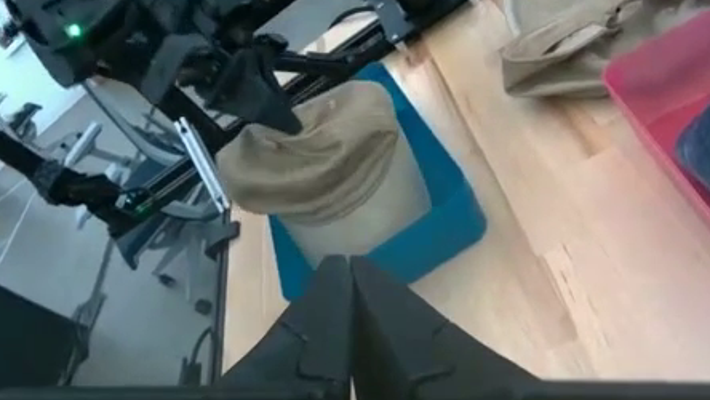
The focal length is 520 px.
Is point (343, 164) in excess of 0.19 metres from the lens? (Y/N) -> Y
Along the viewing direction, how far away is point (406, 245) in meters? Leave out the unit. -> 0.439
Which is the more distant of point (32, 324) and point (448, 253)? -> point (32, 324)
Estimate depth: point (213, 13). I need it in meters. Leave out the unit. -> 0.400
